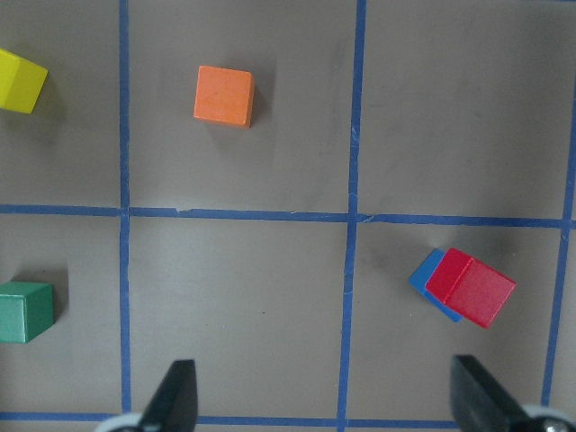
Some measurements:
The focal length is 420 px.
the red block lateral position vs fingertips (inches):
5.4 right
